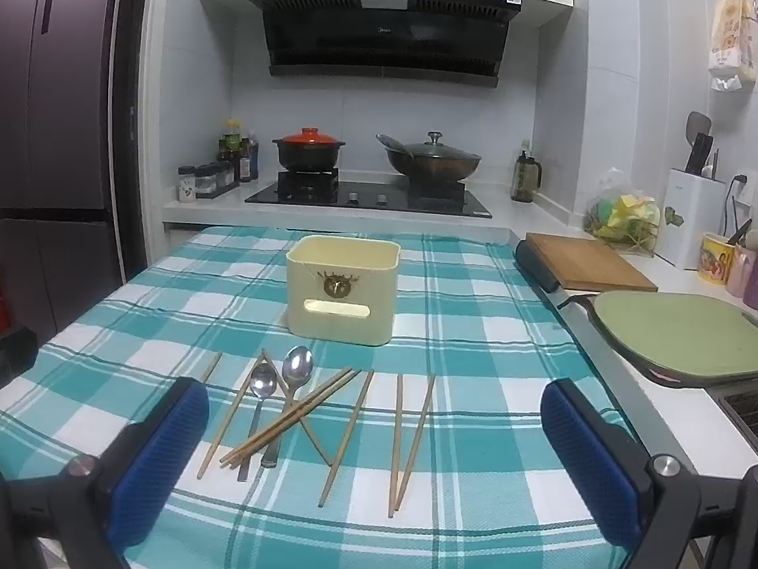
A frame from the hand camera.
Keeping the wooden cutting board @ [581, 263] where it is, which way must the utensil box @ [341, 281] be moved to reach it, right or left?
Answer: Right
Going by the image alone, is the wooden cutting board @ [581, 263] on the right or the left of the green cutting board @ [701, 337]?
Answer: Left
depth check: moving the green cutting board @ [701, 337] to the wooden cutting board @ [581, 263], does it go closer to the camera or farther from it?
Answer: Farther
Quick check: is the utensil box @ [341, 281] more than 80mm wide? (Y/N)
Answer: Y
